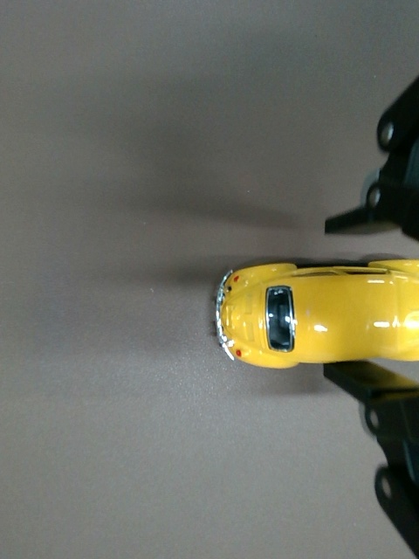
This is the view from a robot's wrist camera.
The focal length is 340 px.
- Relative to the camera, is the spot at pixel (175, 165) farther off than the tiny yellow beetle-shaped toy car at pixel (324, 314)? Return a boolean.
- true
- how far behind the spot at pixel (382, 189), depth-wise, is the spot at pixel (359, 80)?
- 5.9 centimetres
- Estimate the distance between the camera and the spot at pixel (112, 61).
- 15.5 centimetres
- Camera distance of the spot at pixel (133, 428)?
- 14.9 centimetres
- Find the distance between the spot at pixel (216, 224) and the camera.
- 15.7 centimetres
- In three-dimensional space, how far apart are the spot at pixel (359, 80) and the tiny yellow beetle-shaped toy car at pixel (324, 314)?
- 12.3 centimetres
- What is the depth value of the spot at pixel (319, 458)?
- 15.7 centimetres
